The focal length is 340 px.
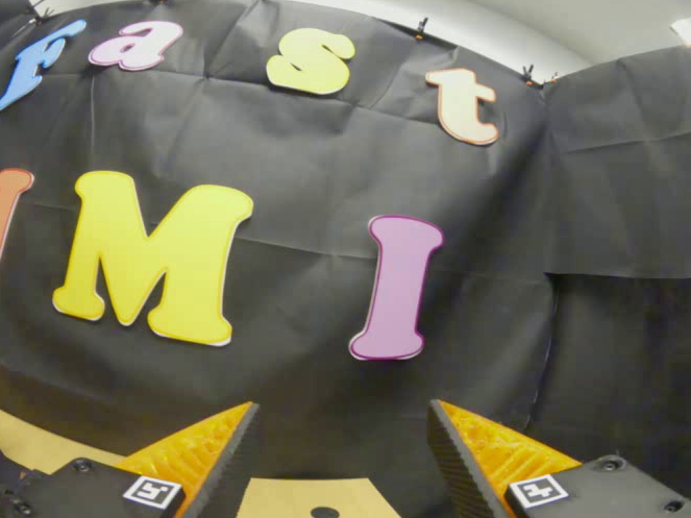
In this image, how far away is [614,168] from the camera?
60.2 cm

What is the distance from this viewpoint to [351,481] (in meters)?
0.643

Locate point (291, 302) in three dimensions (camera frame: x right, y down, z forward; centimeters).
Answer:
(-10.1, 9.3, 61.3)

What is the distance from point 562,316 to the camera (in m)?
0.748

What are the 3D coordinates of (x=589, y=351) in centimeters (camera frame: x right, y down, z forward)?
(61.3, 25.7, 64.3)

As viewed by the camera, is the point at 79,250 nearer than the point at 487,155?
Yes

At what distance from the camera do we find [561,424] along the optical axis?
2.105 feet

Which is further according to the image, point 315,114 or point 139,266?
point 315,114

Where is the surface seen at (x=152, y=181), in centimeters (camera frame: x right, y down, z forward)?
(-37.9, -17.6, 56.5)

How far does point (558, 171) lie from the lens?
78.1 cm

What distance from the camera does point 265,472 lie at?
60.1 cm

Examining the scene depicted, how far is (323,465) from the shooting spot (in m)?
0.632

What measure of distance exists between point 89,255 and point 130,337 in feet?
0.652

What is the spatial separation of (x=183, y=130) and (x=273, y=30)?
1.322ft

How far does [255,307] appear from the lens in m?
0.598

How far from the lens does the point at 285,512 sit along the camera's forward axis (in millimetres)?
484

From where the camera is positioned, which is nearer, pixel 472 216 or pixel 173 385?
pixel 173 385

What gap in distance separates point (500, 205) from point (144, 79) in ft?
3.044

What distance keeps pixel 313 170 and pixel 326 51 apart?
39.2 centimetres

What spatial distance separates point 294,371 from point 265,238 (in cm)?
29.6

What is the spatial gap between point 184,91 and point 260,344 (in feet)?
2.101
